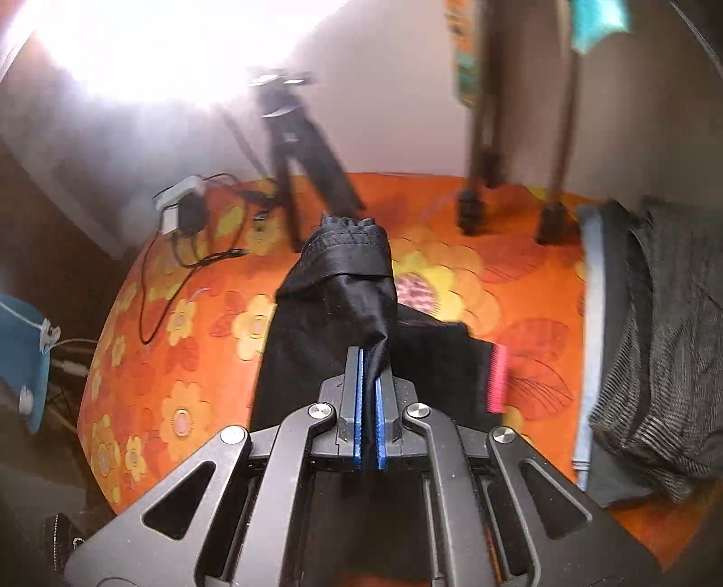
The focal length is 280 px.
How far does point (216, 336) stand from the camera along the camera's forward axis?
0.285m

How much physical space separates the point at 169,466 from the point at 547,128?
0.573m

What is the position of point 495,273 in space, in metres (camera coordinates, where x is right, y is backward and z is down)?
(0.125, -0.244, -0.012)

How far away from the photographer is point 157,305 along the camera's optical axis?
1.143ft

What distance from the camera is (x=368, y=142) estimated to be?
321 millimetres

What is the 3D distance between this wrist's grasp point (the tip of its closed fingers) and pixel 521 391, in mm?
146

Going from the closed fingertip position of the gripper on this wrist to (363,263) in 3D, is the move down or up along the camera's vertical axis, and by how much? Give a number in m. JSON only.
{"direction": "up", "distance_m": 0.046}

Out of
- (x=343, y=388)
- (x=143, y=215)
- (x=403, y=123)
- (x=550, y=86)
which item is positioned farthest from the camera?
(x=143, y=215)

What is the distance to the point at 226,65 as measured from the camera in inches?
8.91

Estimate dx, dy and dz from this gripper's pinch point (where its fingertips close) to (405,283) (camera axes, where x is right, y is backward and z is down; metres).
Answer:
(0.038, -0.130, -0.039)

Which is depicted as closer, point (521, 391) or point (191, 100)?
point (521, 391)

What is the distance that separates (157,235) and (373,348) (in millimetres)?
565

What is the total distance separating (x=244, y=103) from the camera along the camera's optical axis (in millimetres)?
282

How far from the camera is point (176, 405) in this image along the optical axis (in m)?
0.250

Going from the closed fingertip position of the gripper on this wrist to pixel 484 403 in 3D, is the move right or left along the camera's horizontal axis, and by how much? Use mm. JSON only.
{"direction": "right", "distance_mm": 78}

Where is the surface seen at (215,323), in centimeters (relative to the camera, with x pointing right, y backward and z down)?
(-17.4, -29.5, 4.4)

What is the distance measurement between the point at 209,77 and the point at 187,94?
0.188 feet

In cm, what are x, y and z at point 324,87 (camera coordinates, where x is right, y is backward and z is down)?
(-4.4, -25.8, -22.8)

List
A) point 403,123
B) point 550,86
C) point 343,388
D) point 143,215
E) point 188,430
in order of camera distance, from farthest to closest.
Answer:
point 143,215 > point 403,123 > point 188,430 > point 550,86 > point 343,388

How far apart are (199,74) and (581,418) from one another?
54.9 cm

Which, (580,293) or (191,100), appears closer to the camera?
(580,293)

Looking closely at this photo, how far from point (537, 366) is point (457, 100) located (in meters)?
0.274

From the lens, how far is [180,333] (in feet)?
0.999

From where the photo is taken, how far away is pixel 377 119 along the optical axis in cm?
28.8

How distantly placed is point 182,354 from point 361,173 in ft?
1.105

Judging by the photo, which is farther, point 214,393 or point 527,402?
point 214,393

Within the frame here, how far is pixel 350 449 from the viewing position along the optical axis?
65mm
